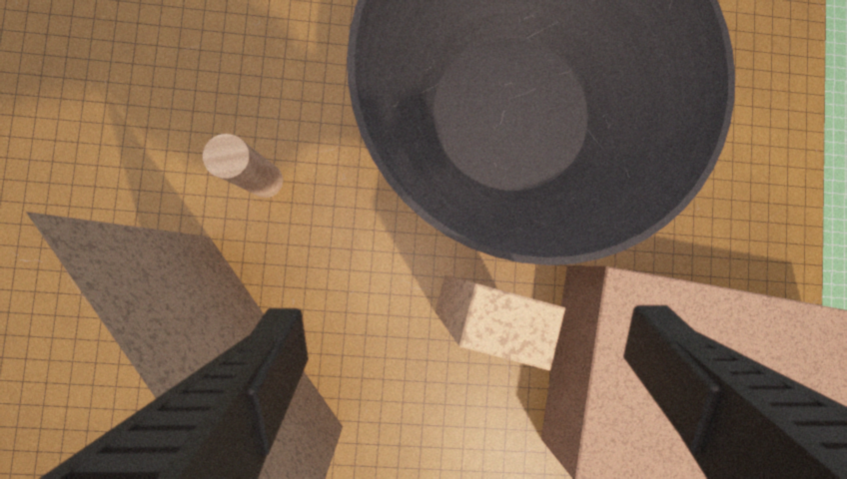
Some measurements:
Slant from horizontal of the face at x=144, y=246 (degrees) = 90
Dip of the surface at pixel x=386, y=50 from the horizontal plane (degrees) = 56
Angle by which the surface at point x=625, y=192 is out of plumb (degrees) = 36
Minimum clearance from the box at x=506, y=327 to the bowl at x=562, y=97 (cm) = 1.3
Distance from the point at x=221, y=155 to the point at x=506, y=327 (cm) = 14.2
